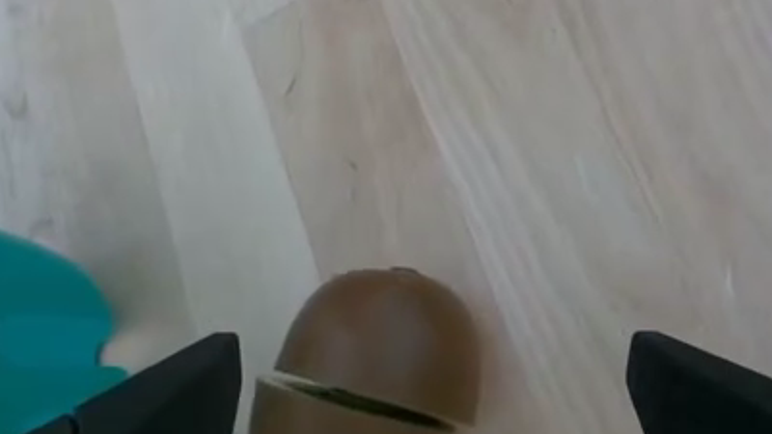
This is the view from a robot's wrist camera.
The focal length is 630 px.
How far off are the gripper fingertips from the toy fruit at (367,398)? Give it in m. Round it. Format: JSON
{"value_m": 0.03}

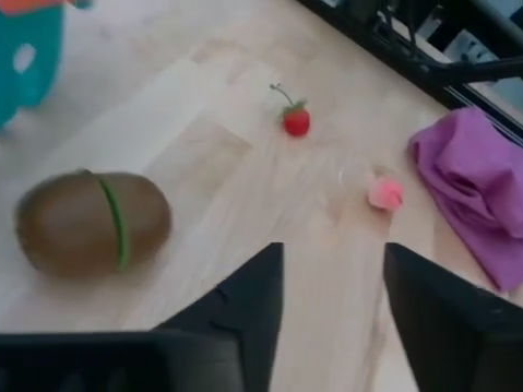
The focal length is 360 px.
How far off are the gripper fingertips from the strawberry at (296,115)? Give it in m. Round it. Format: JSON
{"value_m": 0.22}

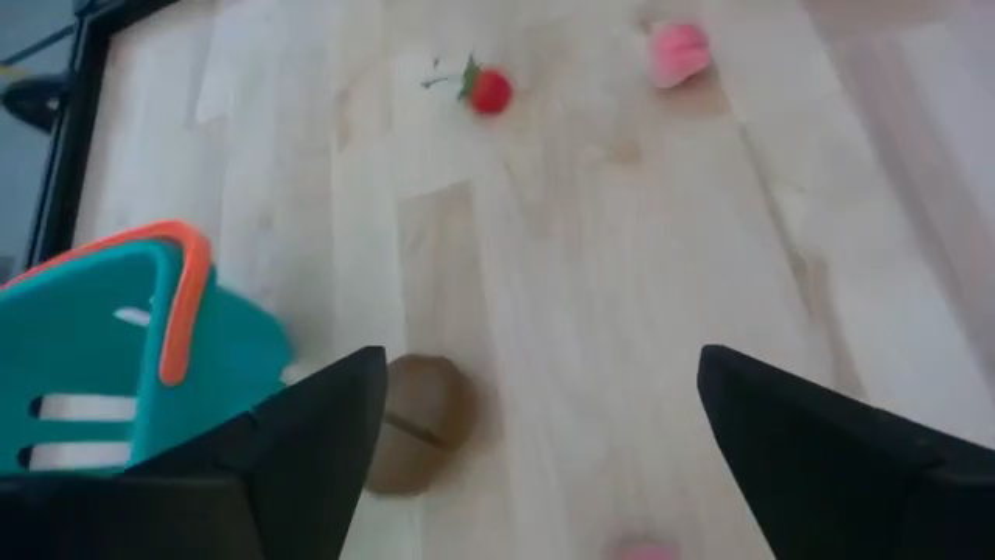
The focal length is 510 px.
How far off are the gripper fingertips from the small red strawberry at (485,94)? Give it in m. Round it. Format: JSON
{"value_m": 0.22}

